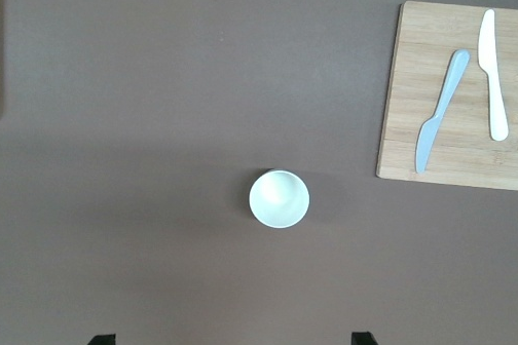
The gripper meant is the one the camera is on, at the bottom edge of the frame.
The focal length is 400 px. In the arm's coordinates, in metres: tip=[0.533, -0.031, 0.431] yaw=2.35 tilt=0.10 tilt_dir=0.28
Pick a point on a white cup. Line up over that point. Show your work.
White cup: pixel (280, 198)
Spot straight below the gripper: (263, 177)
Offset right in the picture ≈ 0.023 m
Offset up in the picture ≈ -0.031 m
Picture right, in the arm's axes = (cos(yaw), sin(yaw)) = (cos(2.35), sin(2.35)) = (-0.703, 0.711)
Picture up, in the arm's axes = (-sin(yaw), cos(yaw)) = (-0.711, -0.703)
Move = offset right * picture right + offset up * picture up = 0.023 * (-0.703, 0.711) + (-0.031) * (-0.711, -0.703) = (0.006, 0.038) m
Target = tip + move = (0.533, -0.031) + (0.006, 0.038) = (0.539, 0.007) m
Length of the move = sqrt(0.006^2 + 0.038^2) = 0.038 m
Lined up before the move (within 0.02 m)? 0.038 >= 0.02, so no
